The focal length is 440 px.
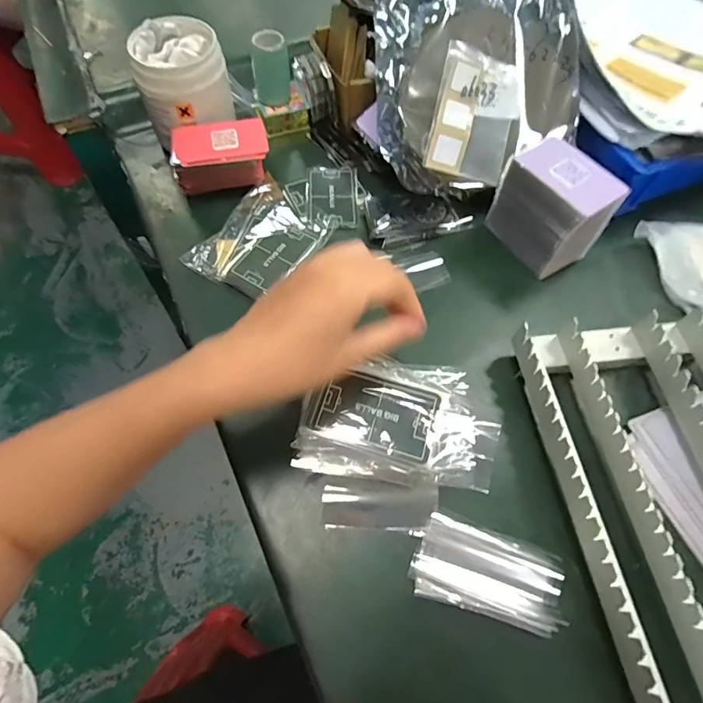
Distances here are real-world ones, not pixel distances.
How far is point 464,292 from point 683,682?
32.2cm

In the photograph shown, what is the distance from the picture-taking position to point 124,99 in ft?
1.711

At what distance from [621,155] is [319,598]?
49.0 cm

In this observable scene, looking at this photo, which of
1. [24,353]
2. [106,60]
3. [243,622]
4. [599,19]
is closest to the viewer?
[599,19]

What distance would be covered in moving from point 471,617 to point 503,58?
49.4 cm

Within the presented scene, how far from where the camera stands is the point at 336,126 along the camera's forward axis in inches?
21.30

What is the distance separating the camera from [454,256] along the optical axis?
0.459 meters

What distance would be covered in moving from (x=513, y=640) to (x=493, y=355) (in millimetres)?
220

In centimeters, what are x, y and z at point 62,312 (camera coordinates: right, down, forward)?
(-82.6, -11.1, 122.9)

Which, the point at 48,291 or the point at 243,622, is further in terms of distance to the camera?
the point at 48,291

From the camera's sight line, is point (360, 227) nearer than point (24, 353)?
Yes

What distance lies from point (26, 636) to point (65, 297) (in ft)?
2.777

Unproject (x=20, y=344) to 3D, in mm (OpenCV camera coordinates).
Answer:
(-941, -20, 1215)

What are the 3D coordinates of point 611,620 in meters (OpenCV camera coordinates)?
(0.166, 0.172, 0.291)

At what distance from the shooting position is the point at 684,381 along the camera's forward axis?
1.173ft

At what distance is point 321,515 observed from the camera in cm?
33.9

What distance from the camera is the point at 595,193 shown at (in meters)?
0.379

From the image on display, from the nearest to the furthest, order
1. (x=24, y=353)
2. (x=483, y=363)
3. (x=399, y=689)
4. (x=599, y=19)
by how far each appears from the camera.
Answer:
(x=399, y=689) < (x=483, y=363) < (x=599, y=19) < (x=24, y=353)

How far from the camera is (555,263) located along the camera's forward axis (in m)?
0.433

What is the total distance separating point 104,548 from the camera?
0.985 m

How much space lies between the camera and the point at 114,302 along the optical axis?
4.200 ft

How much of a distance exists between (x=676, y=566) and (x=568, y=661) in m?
0.093

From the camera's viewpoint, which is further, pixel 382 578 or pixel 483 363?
pixel 483 363
